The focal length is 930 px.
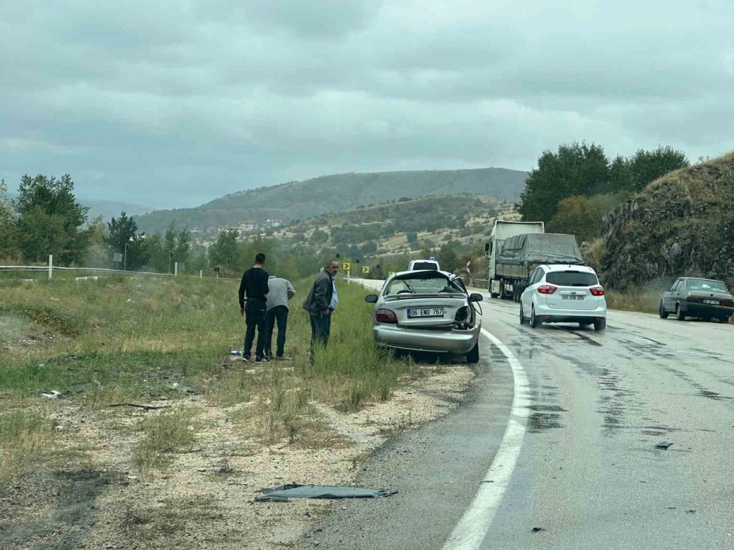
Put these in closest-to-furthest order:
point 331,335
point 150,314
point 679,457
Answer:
point 679,457 < point 331,335 < point 150,314

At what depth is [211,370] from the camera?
14723 millimetres

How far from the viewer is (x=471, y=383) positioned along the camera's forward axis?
13668 mm

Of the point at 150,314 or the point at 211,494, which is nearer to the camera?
the point at 211,494

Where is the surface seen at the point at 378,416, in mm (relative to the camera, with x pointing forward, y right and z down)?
(10460, 133, 1594)

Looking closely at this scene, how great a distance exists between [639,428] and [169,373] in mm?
7489

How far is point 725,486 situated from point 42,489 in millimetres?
5053

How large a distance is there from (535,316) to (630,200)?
106 feet

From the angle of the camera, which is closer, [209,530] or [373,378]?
[209,530]

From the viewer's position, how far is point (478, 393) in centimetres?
1255

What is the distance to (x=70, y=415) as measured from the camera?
1029 cm

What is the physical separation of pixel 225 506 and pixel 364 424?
12.0 feet

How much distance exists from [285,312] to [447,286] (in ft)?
9.75

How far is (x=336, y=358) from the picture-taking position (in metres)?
14.1

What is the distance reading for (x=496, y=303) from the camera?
45358 millimetres

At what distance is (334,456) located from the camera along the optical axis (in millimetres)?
8159

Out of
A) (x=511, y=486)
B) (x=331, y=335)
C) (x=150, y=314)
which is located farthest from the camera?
(x=150, y=314)

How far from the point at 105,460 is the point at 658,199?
49416mm

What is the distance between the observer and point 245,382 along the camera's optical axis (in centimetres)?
1316

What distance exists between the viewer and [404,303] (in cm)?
1589

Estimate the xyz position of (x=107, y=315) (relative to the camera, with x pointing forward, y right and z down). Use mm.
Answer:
(29361, -8153, 1266)

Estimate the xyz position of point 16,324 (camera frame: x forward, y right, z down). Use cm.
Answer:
(2382, -895, 126)

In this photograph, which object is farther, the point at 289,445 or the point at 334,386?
the point at 334,386
